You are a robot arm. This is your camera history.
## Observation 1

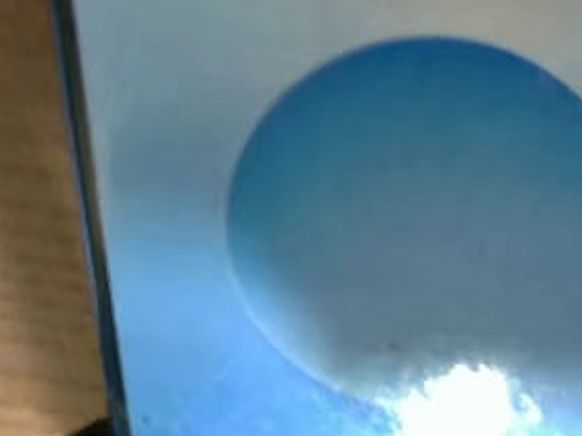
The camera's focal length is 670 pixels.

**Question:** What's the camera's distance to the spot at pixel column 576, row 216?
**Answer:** 6.8 centimeters

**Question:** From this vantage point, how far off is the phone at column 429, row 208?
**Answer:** 7.0 centimeters

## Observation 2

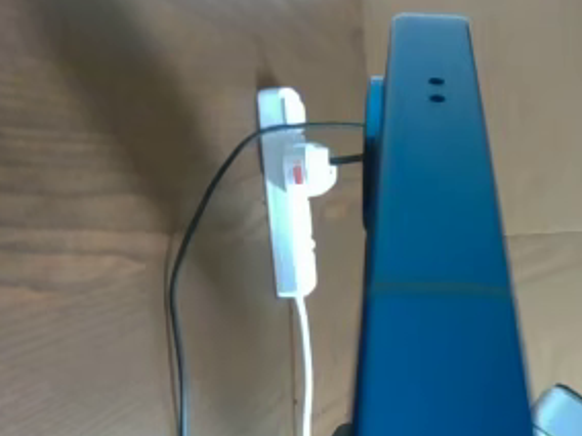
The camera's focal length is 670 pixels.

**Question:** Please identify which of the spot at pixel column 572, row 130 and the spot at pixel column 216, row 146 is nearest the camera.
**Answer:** The spot at pixel column 216, row 146

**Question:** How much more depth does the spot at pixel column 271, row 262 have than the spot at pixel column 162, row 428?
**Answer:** 18.9 centimeters

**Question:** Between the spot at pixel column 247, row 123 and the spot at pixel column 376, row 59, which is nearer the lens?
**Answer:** The spot at pixel column 247, row 123

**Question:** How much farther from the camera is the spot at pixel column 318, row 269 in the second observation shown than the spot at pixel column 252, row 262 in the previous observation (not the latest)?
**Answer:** 69.6 centimeters

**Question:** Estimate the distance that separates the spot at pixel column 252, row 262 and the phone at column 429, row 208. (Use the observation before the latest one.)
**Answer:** 2.1 centimeters

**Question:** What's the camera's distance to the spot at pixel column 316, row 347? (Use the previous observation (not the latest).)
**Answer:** 7.9 centimeters

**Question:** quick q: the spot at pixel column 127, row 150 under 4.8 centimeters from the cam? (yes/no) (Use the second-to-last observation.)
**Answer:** No

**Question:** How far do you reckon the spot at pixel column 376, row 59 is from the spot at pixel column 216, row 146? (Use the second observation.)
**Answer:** 55.3 centimeters

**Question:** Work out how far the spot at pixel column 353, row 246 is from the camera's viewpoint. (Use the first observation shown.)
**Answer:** 7.3 centimeters

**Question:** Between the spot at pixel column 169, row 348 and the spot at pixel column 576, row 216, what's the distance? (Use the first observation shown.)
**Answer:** 5.1 centimeters

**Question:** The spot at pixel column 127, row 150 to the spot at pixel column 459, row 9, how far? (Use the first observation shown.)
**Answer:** 3.8 centimeters

